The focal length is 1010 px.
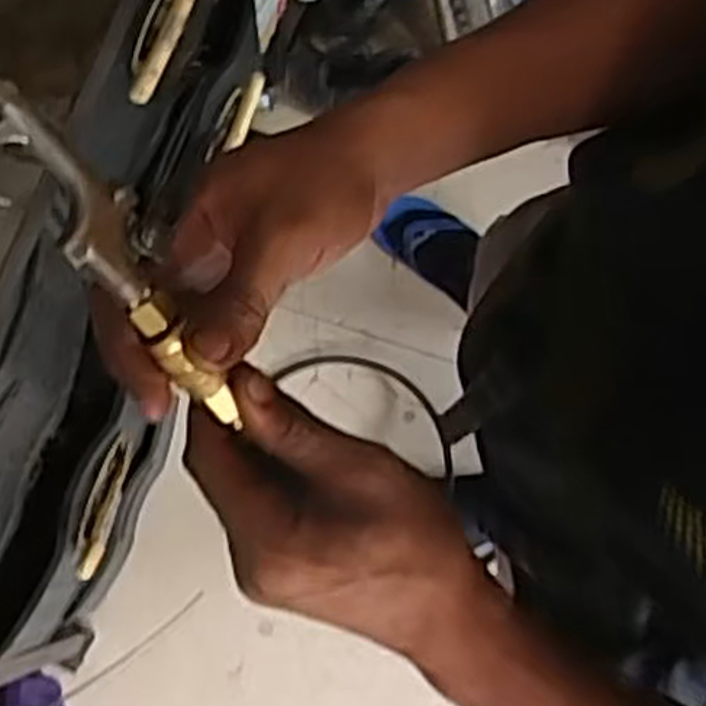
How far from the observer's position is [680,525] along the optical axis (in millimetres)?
377

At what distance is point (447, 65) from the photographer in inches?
16.85

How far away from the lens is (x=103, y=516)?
916 millimetres

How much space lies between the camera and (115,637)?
1.396m

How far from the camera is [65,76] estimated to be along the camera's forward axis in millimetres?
636

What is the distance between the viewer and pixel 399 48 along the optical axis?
1.502 metres

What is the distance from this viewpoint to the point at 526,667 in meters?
0.413

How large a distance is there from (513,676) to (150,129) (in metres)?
0.595

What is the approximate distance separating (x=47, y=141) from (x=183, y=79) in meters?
0.578

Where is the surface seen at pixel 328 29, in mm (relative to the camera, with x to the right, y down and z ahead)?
(-38, -508, 1535)

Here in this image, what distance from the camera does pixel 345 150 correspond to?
41.1 cm

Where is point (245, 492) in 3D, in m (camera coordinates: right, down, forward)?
(-0.042, 0.051, 0.402)

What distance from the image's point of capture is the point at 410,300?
1465mm

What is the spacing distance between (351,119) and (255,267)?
8.1cm

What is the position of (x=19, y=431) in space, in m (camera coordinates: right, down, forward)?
(-0.261, 0.058, 0.799)

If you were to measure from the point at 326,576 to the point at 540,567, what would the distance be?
0.256 metres
